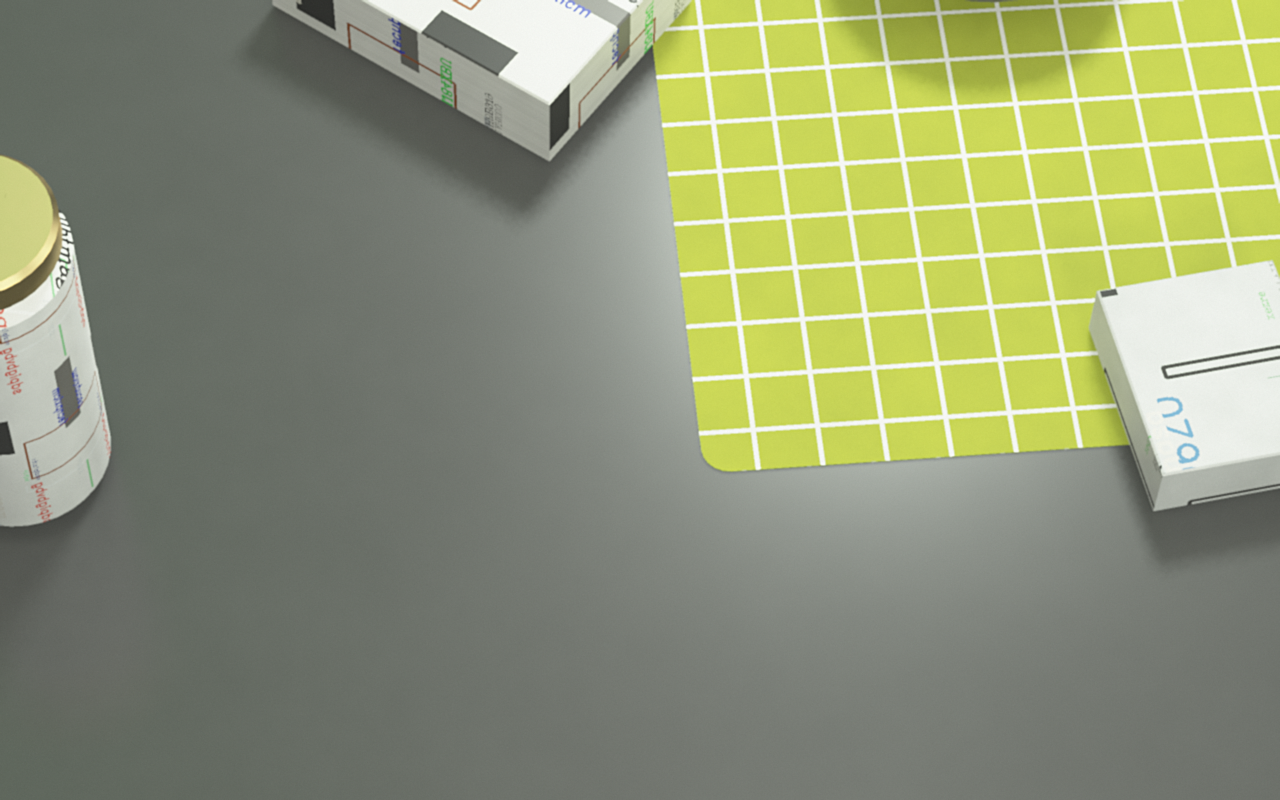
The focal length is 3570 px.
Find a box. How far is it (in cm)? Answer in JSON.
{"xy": [1196, 380], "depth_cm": 134.0}
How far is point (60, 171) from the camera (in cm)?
141.6
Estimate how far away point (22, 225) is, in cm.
121.5
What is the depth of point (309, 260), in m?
1.395
